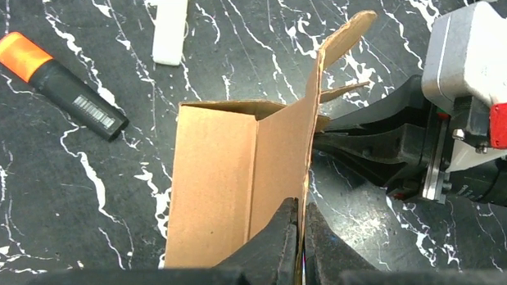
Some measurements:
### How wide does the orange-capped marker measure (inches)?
1.0

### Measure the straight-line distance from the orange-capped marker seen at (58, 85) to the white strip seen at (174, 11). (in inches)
4.3

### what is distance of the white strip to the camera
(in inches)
11.8

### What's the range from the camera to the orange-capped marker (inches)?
10.8

